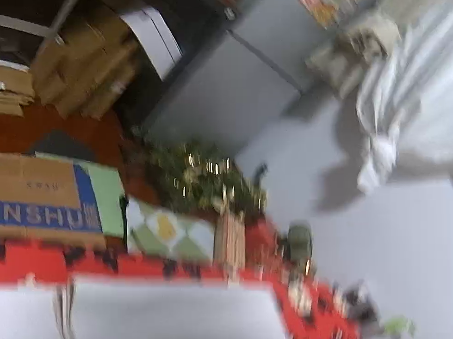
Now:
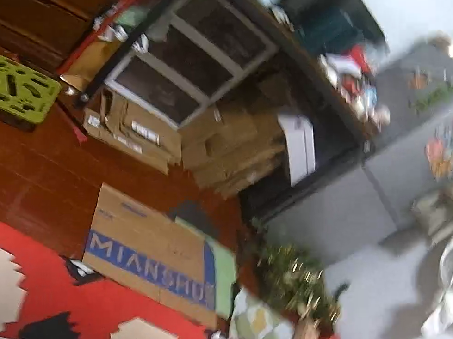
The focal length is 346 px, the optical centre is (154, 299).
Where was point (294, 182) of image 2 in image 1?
[163, 76]
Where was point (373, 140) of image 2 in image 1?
[235, 5]
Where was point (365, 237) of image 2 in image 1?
[267, 111]
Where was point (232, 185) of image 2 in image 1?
[99, 102]
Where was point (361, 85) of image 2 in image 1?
out of view
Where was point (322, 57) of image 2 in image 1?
out of view
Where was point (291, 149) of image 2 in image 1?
[145, 42]
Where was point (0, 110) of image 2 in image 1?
out of view
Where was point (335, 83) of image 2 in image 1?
out of view
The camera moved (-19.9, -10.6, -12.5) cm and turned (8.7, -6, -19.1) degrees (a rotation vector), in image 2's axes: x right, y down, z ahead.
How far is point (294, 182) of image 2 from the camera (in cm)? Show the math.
In image 1: (163, 76)
Lens distortion: too large to triangulate
Depth ≈ 137.8 cm
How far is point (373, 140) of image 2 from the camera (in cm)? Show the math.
In image 1: (235, 5)
Lens distortion: too large to triangulate
Depth ≈ 110.8 cm
